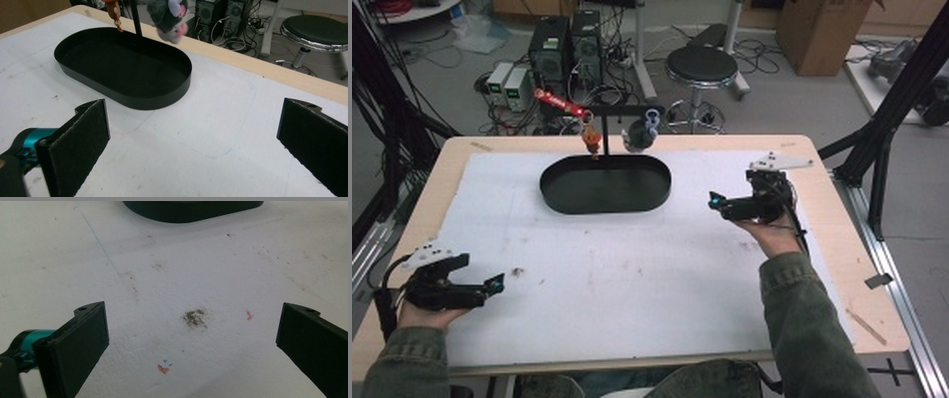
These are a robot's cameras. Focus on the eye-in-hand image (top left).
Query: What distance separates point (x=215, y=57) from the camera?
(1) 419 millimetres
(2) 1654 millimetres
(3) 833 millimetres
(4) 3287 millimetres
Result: 1
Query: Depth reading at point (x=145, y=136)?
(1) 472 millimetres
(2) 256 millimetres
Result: 2
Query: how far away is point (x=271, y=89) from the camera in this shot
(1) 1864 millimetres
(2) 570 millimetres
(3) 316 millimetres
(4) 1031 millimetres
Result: 3
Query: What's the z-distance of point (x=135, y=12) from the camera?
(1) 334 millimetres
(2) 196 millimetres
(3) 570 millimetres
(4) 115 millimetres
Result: 1
